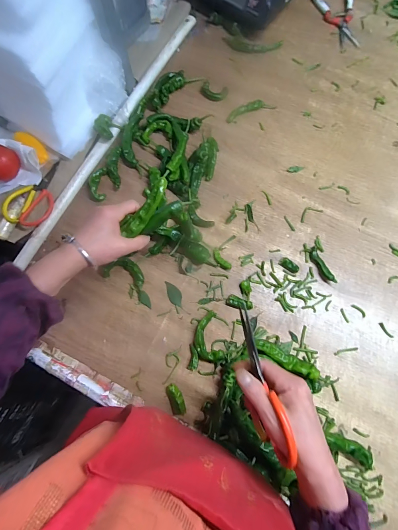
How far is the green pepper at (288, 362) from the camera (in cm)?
50.3
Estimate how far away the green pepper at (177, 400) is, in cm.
49.7
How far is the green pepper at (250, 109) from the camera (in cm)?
66.6
